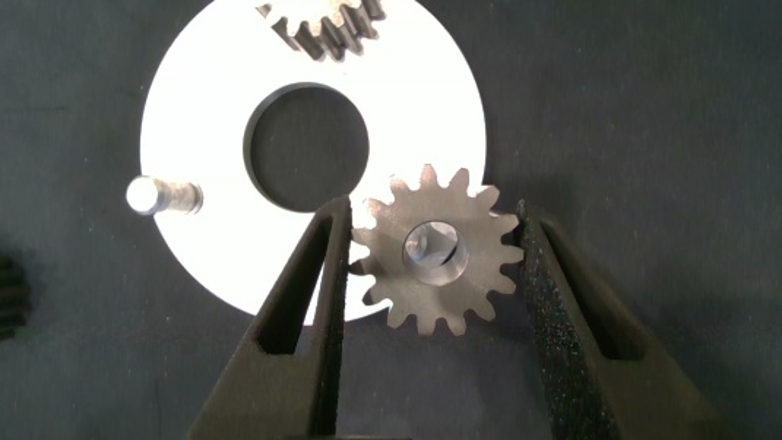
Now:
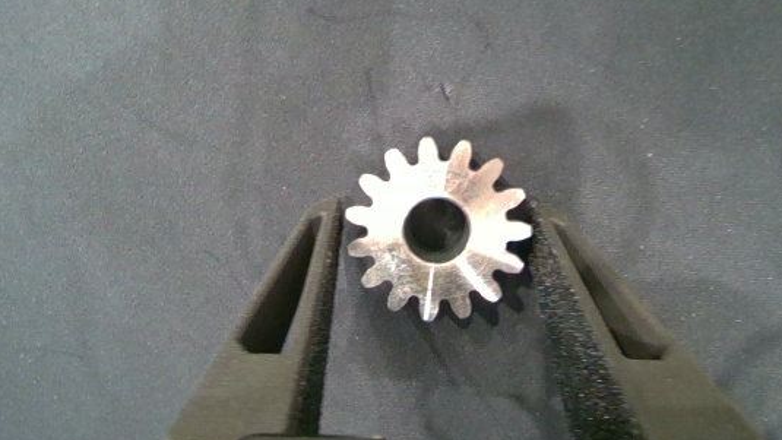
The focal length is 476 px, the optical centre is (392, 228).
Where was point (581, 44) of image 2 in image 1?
[36, 173]
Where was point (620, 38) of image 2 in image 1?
[55, 164]
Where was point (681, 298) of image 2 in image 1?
[132, 312]
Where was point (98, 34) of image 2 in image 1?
out of view
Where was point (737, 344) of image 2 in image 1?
[173, 333]
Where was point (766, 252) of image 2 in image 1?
[170, 271]
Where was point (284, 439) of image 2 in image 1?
on the gripper
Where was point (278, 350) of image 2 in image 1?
on the gripper
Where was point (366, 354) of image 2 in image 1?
out of view
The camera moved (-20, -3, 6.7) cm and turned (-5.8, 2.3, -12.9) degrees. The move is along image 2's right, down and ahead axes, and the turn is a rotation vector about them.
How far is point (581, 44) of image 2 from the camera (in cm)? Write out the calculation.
In image 1: (36, 173)
Lens distortion: small
Corrected for the turn = (36, 173) rotated by (5.8, -2.3, 12.9) degrees = (24, 36)
Parallax in x = 24 - 581 = -557 px
Pixels from centre = 24 - 392 = -368 px
Depth = (focal length * move right - pixels from centre * move ahead) / parallax = (476 * (-20) - (-368) * 6.7) / (-557) = (-9520 - (-2465.6)) / (-557) = -7054.4 / (-557) = 12.7 cm
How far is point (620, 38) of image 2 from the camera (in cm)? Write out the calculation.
In image 1: (55, 164)
Lens distortion: small
Corrected for the turn = (55, 164) rotated by (5.8, -2.3, 12.9) degrees = (46, 31)
Parallax in x = 46 - 620 = -574 px
Pixels from centre = 46 - 392 = -346 px
Depth = (focal length * move right - pixels from centre * move ahead) / parallax = (476 * (-20) - (-346) * 6.7) / (-574) = (-9520 - (-2318.2)) / (-574) = -7201.8 / (-574) = 12.5 cm
